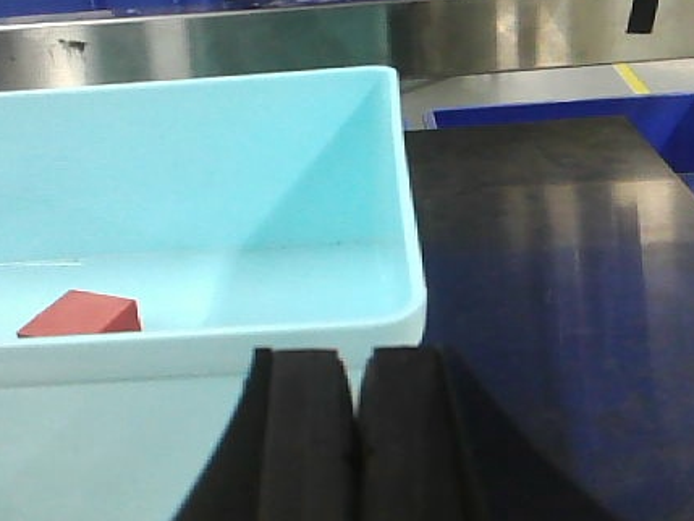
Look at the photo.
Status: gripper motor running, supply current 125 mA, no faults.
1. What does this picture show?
A gripper's dark fingers point toward a pale turquoise bin with a red block inside, set beside a dark, shiny surface.
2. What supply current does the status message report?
The reported supply current is 125 mA.
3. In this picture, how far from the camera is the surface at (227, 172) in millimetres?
437
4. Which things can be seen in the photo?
Gripper fingers, a bin, a block, a dark surface, a metal panel.
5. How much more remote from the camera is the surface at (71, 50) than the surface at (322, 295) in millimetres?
167
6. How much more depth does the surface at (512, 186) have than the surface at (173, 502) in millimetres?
267
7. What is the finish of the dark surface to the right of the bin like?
It is glossy, with blurry streaks of reflected light.
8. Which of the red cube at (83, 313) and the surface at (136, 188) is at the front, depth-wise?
red cube at (83, 313)
